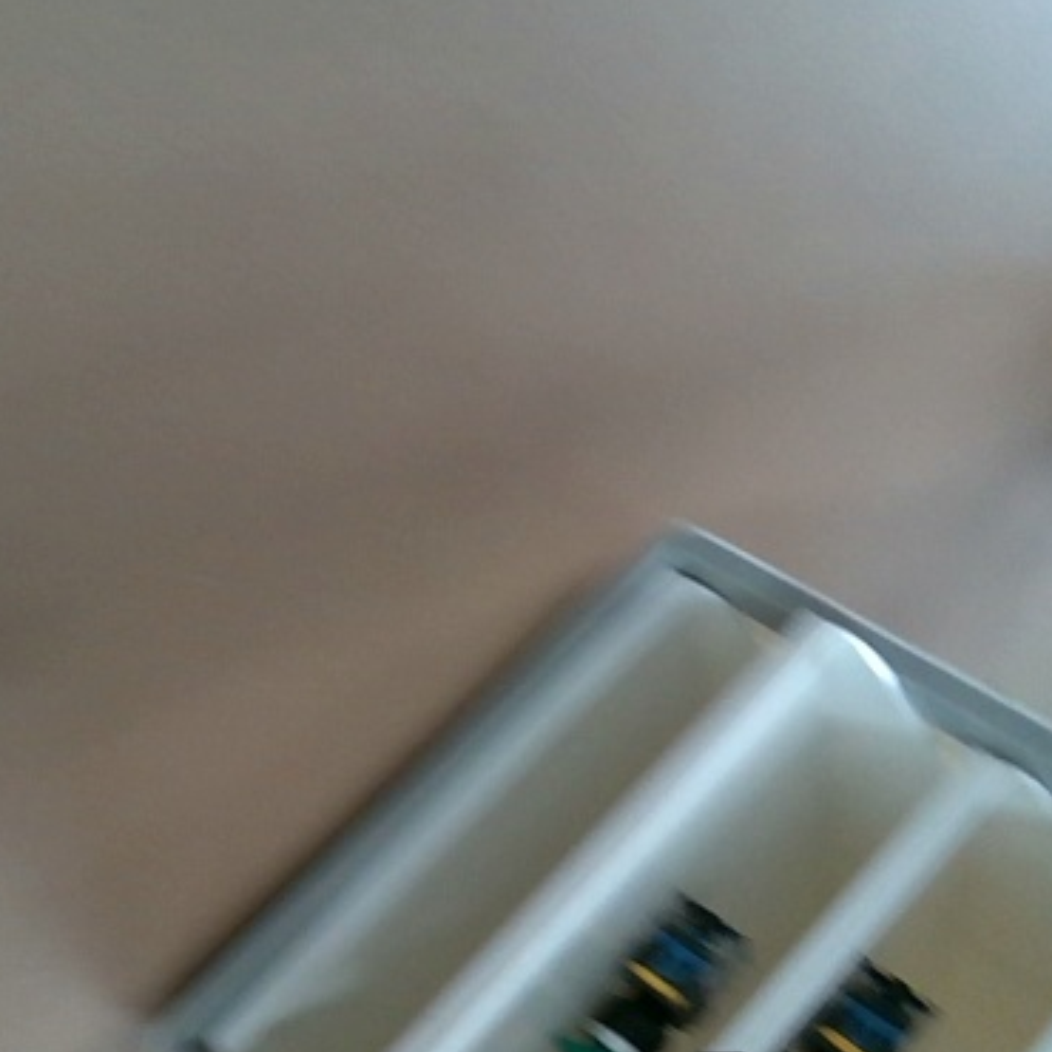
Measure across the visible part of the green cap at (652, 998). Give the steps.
Actual size ≈ 3.3 cm
Endpoints: (617, 970), (690, 1029)
Apparent size = sqrt((690 - 617)^2 + (1029 - 970)^2) = 94 px
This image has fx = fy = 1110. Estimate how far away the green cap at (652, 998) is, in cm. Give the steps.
Distance = focal length * actual size / apparent size = 1110 * 3.3 / 94 = 39.0 cm
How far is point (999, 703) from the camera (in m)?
0.348
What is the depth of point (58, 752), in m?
0.299
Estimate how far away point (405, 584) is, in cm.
35.7
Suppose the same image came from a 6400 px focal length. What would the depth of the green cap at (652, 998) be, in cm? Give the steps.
Distance = focal length * actual size / apparent size = 6400 * 3.3 / 94 = 224.7 cm
